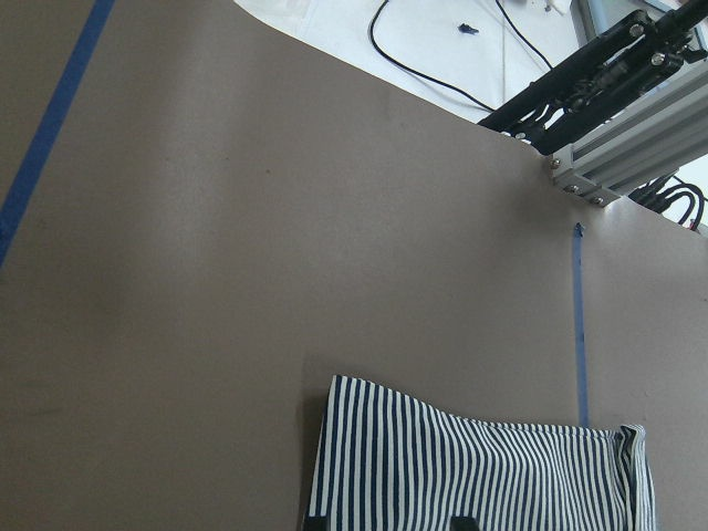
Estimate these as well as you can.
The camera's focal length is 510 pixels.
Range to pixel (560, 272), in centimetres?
43.0
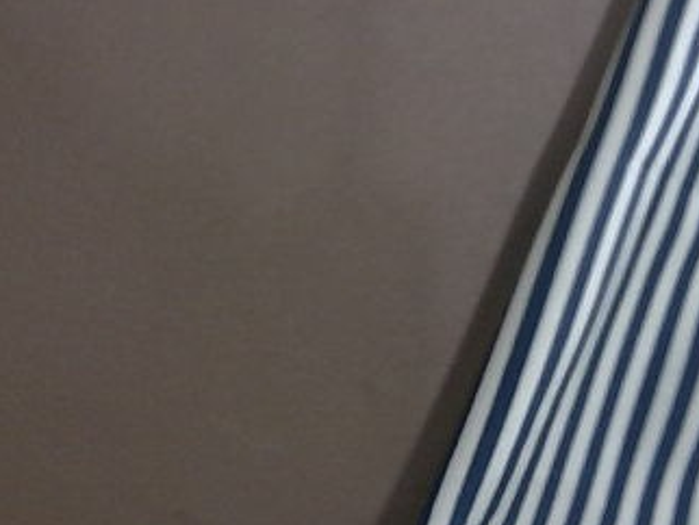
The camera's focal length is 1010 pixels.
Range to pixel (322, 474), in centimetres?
20.5
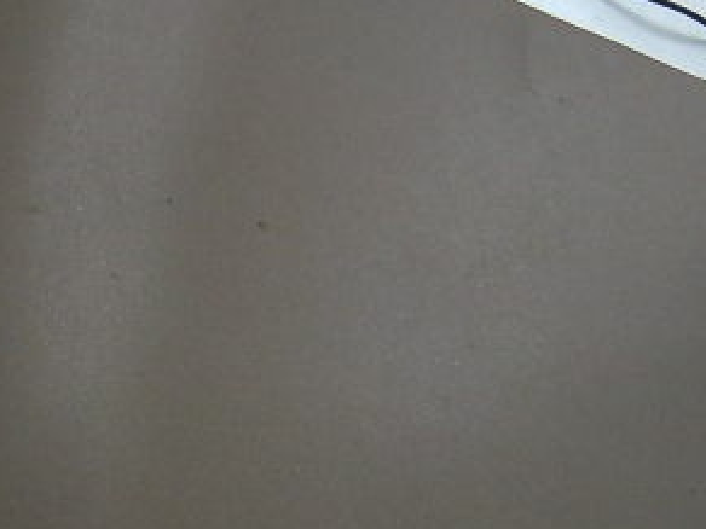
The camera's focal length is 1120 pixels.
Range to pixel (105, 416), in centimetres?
28.2
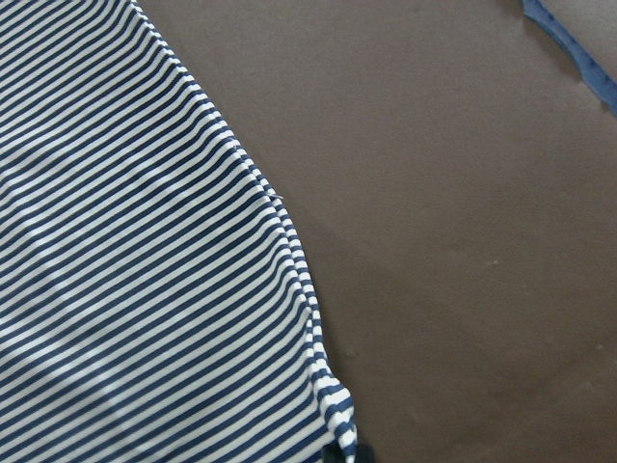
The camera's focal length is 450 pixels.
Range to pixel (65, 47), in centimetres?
24.9
